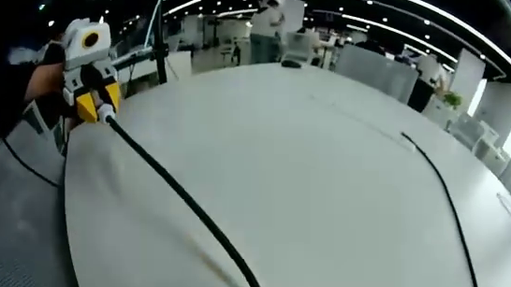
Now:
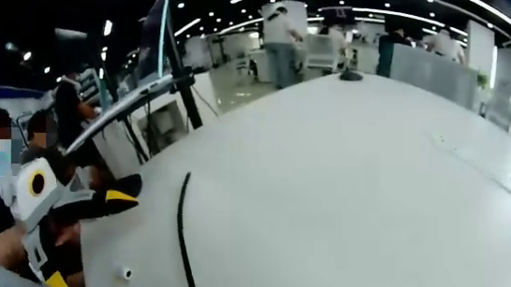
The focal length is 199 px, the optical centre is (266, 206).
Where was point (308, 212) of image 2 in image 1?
[191, 113]
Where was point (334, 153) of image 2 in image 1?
[227, 96]
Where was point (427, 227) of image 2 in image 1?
[258, 123]
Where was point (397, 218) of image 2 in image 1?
[239, 118]
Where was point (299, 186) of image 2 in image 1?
[195, 106]
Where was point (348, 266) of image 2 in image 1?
[196, 128]
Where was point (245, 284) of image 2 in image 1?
[148, 134]
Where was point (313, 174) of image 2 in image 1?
[206, 102]
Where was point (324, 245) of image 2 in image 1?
[190, 122]
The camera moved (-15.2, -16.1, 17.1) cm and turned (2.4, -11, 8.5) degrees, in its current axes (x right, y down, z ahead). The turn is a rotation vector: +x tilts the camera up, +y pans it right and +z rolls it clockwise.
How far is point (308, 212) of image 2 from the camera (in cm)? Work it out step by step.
Match in image 1: (191, 113)
Lens distortion: too large to triangulate
Depth: about 21.4 cm
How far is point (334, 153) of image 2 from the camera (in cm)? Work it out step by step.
Match in image 1: (227, 96)
Lens distortion: too large to triangulate
Depth: about 28.1 cm
